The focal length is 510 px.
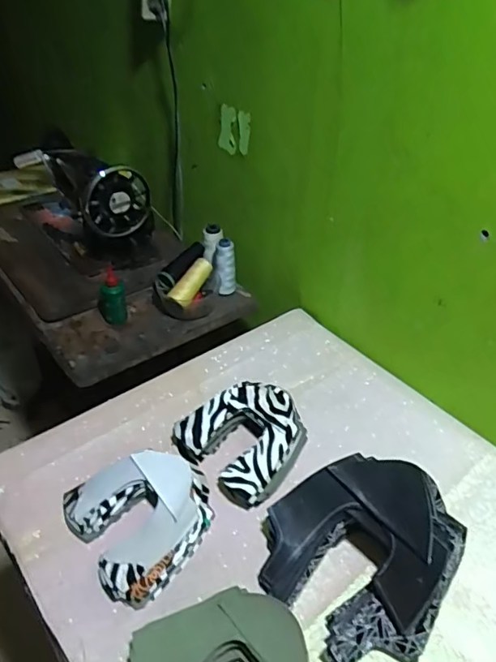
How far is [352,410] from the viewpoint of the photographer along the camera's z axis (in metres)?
0.800

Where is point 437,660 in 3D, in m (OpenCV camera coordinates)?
(0.196, 0.342, 0.531)

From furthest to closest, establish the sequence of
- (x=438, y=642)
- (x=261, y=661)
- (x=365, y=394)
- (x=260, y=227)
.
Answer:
(x=260, y=227) → (x=365, y=394) → (x=438, y=642) → (x=261, y=661)

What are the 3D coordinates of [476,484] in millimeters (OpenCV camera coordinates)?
(310, 208, 692)

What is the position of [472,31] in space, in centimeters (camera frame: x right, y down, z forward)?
(23.9, -31.9, 54.5)

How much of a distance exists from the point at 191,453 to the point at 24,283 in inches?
20.75

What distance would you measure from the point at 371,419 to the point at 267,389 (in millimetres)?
178

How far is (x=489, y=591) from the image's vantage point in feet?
1.915

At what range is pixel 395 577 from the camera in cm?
53.7

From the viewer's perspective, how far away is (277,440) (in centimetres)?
68.0

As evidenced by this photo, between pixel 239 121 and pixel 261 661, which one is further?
pixel 239 121

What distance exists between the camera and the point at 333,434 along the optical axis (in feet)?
2.519

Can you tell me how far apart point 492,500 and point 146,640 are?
46.4cm

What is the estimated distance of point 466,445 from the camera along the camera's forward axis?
748 millimetres

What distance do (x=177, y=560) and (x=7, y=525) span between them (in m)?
0.227

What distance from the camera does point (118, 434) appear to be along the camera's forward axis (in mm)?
734

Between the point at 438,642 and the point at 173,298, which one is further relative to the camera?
the point at 173,298

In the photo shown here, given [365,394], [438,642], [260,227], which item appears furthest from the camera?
[260,227]

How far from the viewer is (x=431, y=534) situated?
1.757ft

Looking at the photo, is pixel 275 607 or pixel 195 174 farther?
pixel 195 174

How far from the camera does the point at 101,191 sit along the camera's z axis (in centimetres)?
90.8

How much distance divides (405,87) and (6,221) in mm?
867

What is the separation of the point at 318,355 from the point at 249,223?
378 millimetres
